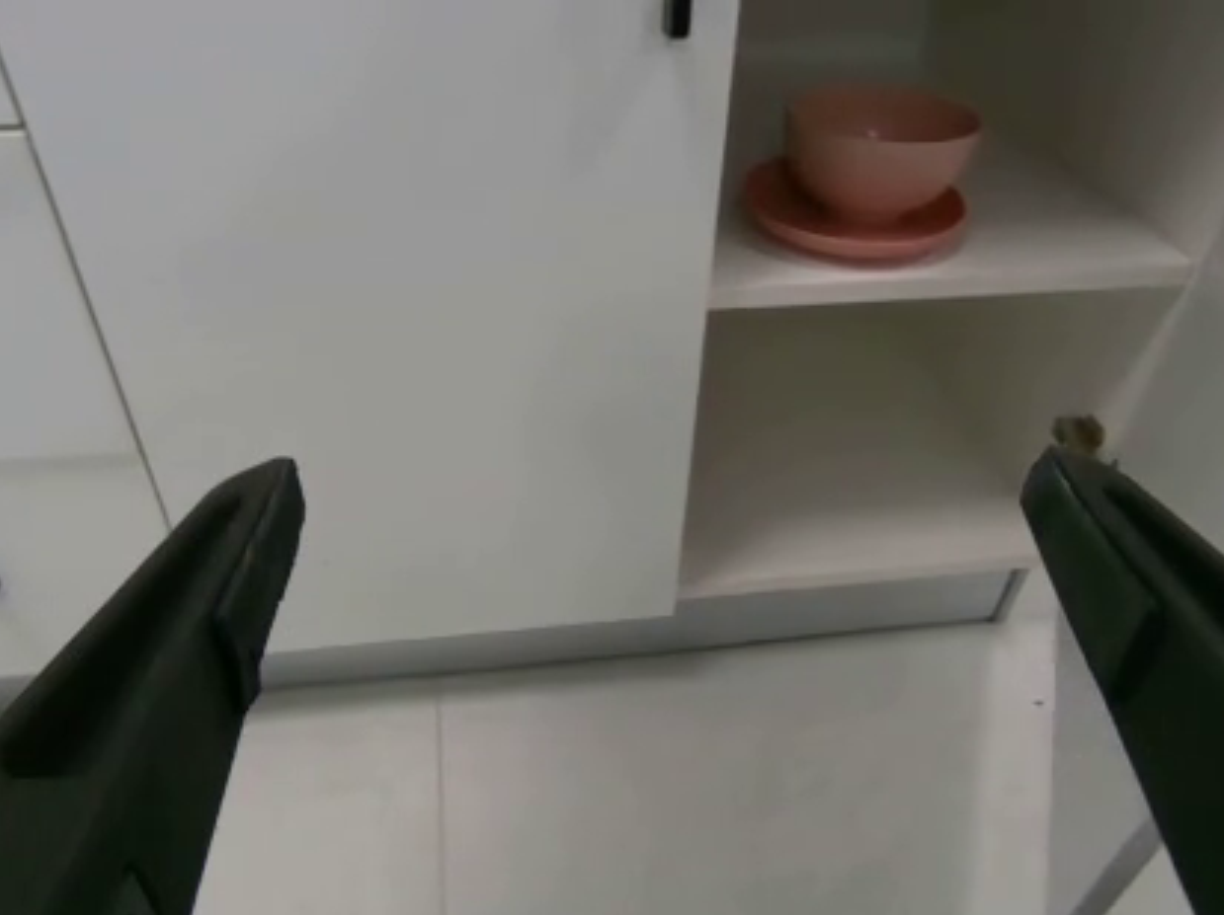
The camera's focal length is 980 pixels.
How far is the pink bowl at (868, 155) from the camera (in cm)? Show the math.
Actual span ≈ 13.1 cm
Opposite edges: (786, 155), (970, 155)
Span in pixels = 970 − 786 = 184 px
Depth = focal length × actual span ÷ span in pixels = 980 × 13.1 ÷ 184 = 69.8 cm
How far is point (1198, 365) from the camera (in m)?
0.73
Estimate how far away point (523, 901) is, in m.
0.77
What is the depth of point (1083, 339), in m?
0.84
